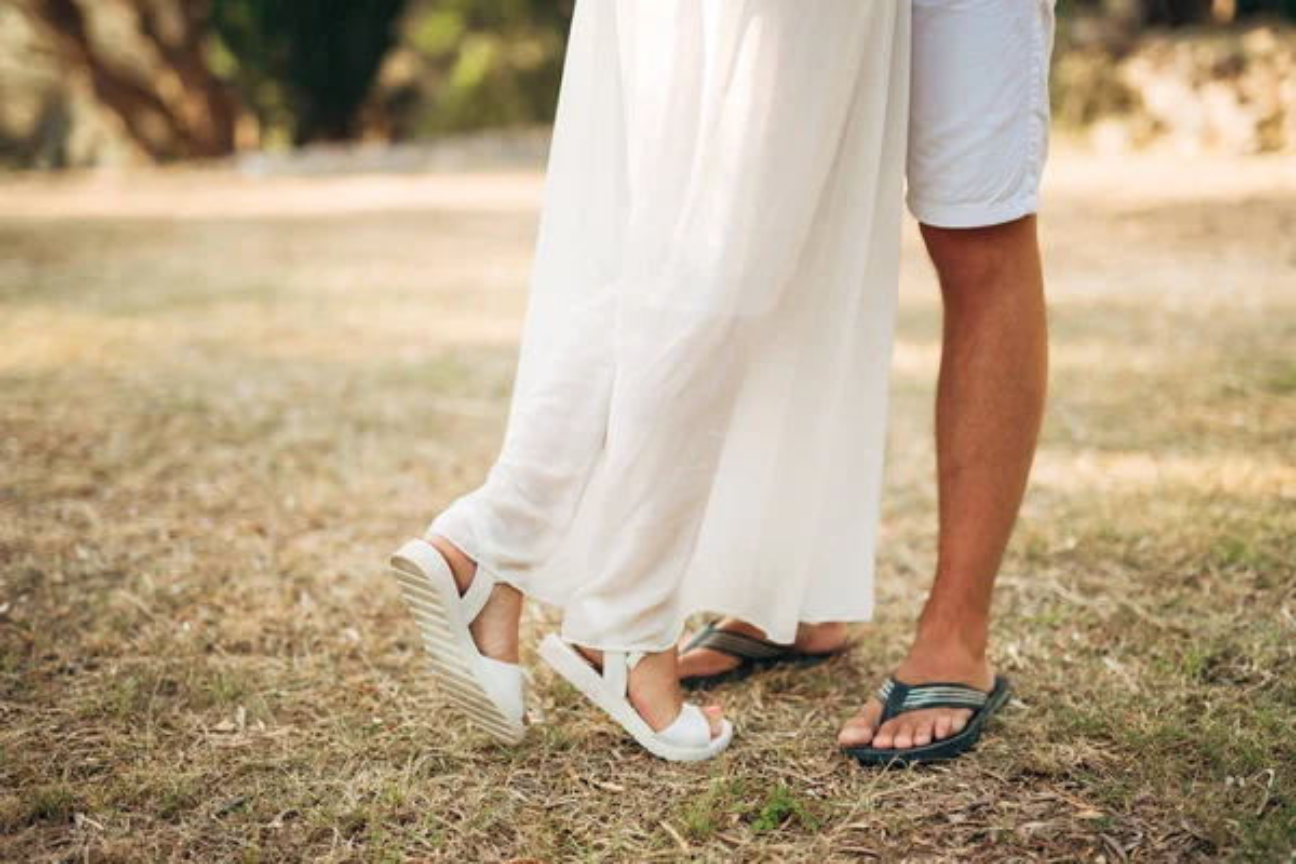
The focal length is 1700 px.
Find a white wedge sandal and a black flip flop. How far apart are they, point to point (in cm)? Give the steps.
White wedge sandal: pixel (456, 642), depth: about 165.6 cm
Black flip flop: pixel (934, 700), depth: about 172.7 cm
Difference in the image plane: about 48.2 cm
Depth difference = 172.7 - 165.6 = 7.1 cm
Distance = sqrt(difference in the image plane^2 + depth difference^2) = sqrt(48.2^2 + 7.1^2) = 48.7 cm
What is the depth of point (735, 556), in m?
1.796
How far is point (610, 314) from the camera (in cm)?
165.2
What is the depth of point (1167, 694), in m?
1.777
